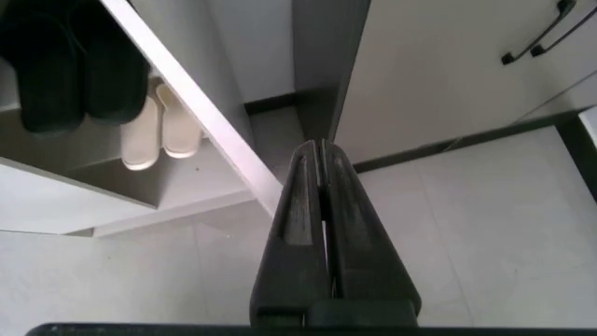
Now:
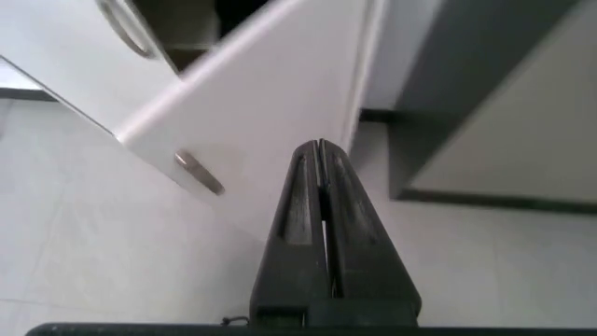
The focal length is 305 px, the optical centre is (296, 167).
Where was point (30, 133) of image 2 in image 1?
out of view
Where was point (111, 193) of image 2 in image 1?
[14, 283]
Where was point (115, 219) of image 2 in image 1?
[28, 311]
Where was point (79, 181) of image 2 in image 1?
out of view
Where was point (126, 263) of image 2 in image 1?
out of view
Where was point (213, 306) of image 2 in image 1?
out of view
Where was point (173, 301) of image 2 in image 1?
out of view
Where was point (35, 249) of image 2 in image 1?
out of view
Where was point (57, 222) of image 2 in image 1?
out of view
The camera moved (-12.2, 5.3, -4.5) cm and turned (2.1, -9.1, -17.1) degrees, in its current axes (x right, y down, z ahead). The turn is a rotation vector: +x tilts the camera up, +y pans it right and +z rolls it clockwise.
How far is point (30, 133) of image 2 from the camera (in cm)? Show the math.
In image 1: out of view, so can't triangulate
Depth by eye: about 129.9 cm
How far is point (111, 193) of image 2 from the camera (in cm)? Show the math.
In image 1: (14, 283)
Lens distortion: small
Corrected for the turn = (14, 283) rotated by (-2.1, 9.1, 17.1) degrees = (71, 209)
Shift in x = 71 - 111 = -40 px
Pixels from centre = 71 - 296 = -225 px
Depth = (focal length * move right - pixels from centre * move ahead) / shift = (305 * (-12.2) - (-225) * (-4.5)) / (-40) = (-3721 - 1012.5) / (-40) = -4733.5 / (-40) = 118.3 cm
